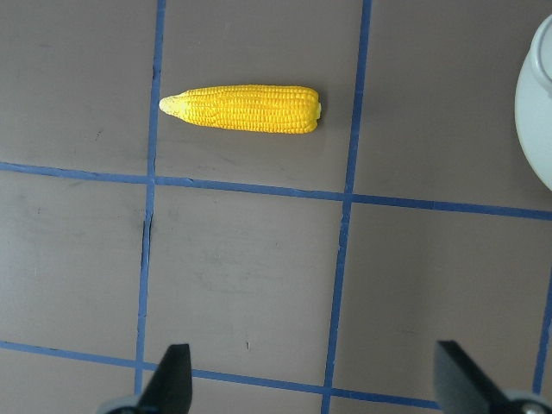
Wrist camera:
What's the camera's distance to pixel (474, 105)?
Answer: 17.5 inches
Tell me whether pixel (8, 374) is closer to the camera than pixel (514, 30).
Answer: no
What distance is pixel (477, 284) from the camera at?
Answer: 18.1 inches
